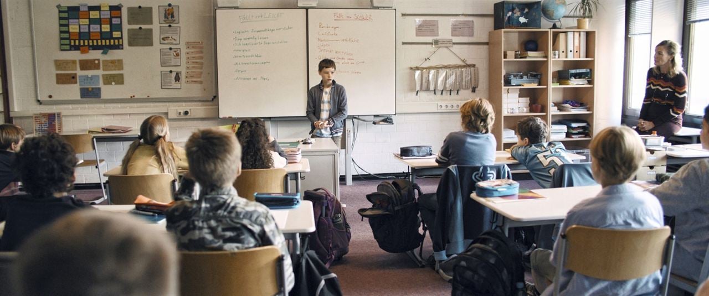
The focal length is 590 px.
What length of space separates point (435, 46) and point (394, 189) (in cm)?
353

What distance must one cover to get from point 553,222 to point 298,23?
4537mm

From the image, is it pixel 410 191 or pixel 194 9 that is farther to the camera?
pixel 194 9

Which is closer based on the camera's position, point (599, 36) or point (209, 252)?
point (209, 252)

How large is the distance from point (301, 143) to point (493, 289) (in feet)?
9.04

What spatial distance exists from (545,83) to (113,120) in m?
5.09

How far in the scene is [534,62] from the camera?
7.42 meters

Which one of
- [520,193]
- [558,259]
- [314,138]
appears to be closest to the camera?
[558,259]

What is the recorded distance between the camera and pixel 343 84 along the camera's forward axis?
6.89 metres

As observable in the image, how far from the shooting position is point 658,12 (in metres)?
6.53

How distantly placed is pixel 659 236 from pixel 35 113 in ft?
21.3

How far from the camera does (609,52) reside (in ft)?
23.9

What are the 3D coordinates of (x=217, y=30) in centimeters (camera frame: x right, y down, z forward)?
(-151, -130, 656)

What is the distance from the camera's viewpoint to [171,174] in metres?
3.52

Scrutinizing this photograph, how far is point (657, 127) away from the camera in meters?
5.55

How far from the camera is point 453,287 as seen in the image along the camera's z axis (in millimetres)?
2926

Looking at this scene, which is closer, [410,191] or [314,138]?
[410,191]

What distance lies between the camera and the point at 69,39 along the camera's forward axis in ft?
21.6

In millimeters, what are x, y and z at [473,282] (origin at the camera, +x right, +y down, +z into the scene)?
(563, 640, 2814)

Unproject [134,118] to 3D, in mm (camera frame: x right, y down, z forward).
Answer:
(-2512, -335, 6781)

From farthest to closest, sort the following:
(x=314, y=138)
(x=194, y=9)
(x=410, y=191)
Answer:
1. (x=194, y=9)
2. (x=314, y=138)
3. (x=410, y=191)

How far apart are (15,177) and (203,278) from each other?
2420 millimetres

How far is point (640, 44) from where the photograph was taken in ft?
23.4
